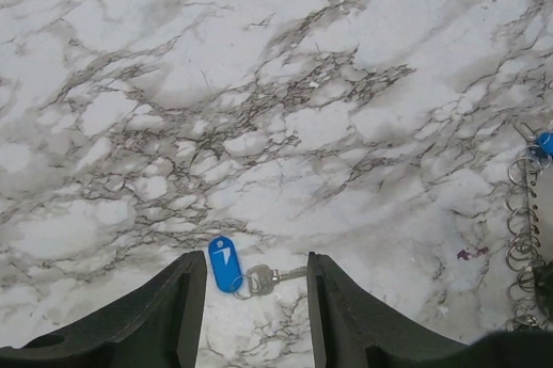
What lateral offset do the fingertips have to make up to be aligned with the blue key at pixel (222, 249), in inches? left by 1.4 in
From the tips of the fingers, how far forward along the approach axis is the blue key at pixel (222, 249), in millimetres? 120 mm
